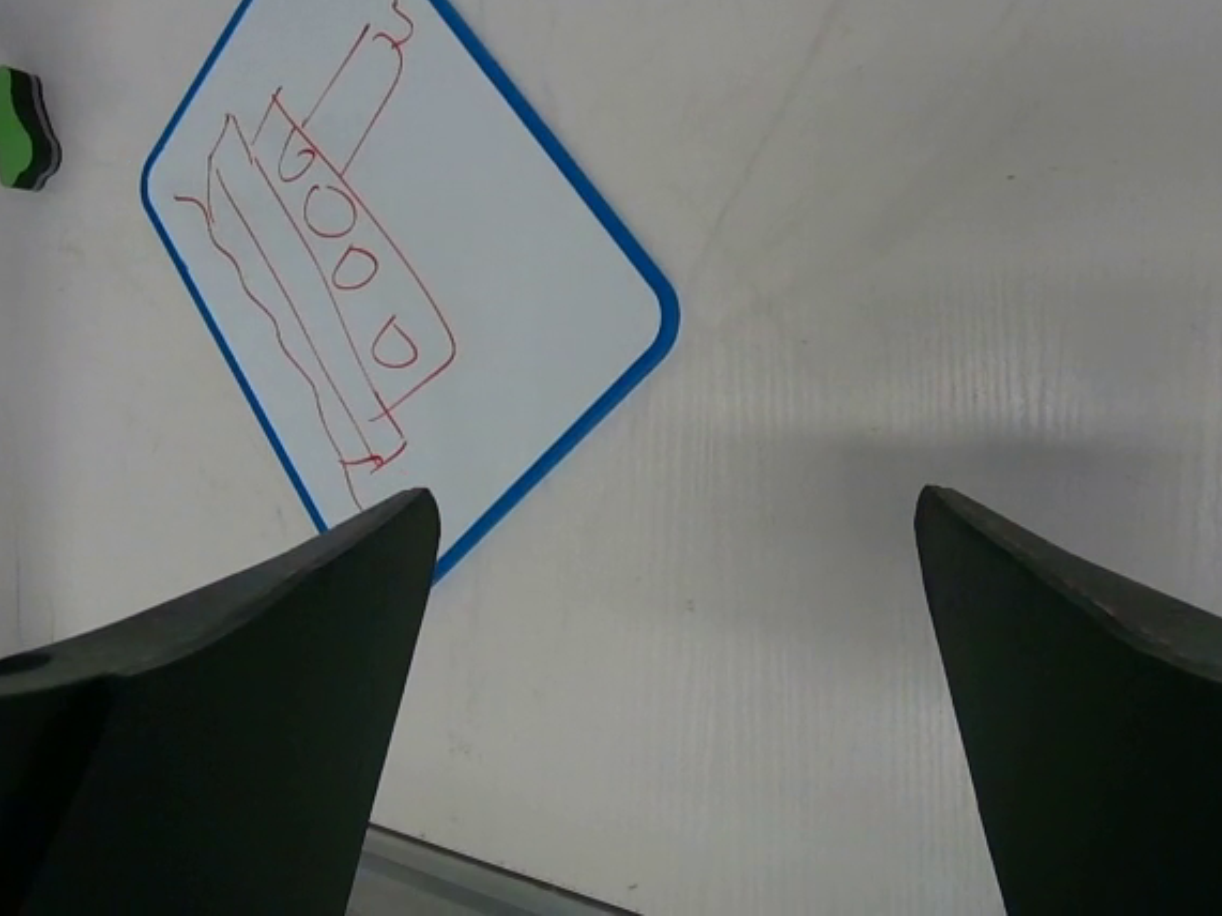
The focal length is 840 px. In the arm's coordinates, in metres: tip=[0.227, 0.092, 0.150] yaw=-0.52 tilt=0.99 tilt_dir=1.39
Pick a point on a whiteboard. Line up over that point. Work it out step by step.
Whiteboard: at (424, 296)
Spot straight below the gripper: (877, 476)
Gap right in the picture ≈ -0.198 m
Gap up in the picture ≈ 0.076 m
Picture right, in the arm's axes = (cos(yaw), sin(yaw)) = (cos(-0.52), sin(-0.52)) = (0.868, -0.497)
Picture up, in the arm's axes = (-sin(yaw), cos(yaw)) = (0.497, 0.868)
Move = gap right × picture right + gap up × picture up = -0.198 × (0.868, -0.497) + 0.076 × (0.497, 0.868) = (-0.134, 0.164) m
Goal = tip + move = (0.227, 0.092) + (-0.134, 0.164) = (0.093, 0.256) m
Length of the move = √((-0.134)² + 0.164²) = 0.212 m
Already lined up (within 0.02 m)? 0.212 ≥ 0.02, so no
